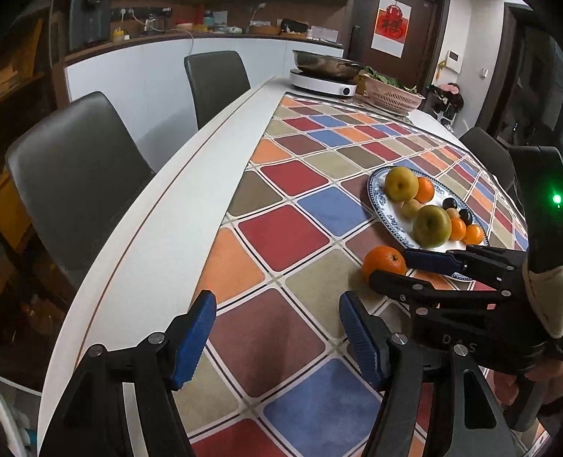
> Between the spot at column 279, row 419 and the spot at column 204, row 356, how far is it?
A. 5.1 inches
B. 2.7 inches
B
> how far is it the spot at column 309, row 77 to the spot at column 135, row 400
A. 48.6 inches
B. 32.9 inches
B
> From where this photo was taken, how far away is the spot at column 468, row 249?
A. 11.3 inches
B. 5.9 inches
B
